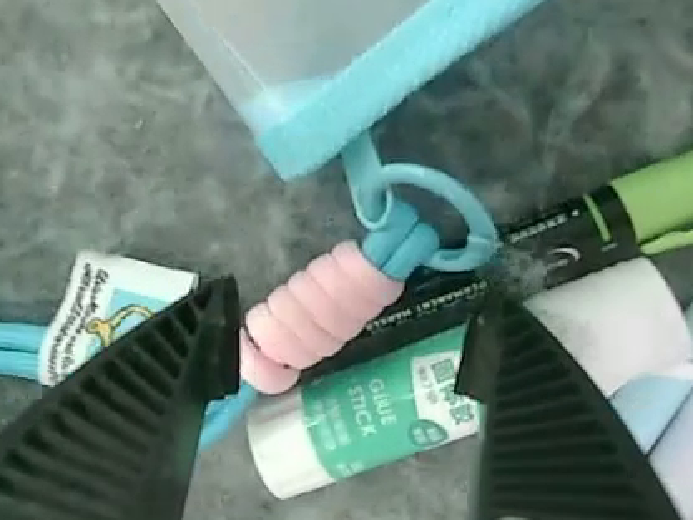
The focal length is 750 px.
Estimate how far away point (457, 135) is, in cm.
15.0
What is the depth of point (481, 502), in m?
0.082
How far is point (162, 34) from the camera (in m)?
0.157
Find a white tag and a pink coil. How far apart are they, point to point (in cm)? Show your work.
White tag: at (112, 289), depth: about 16.6 cm
Pink coil: at (311, 314), depth: about 14.9 cm
Difference across the image: about 4.3 cm
Depth difference = 16.6 - 14.9 = 1.7 cm
Total distance = sqrt(difference across the image^2 + depth difference^2) = sqrt(4.3^2 + 1.7^2) = 4.6 cm
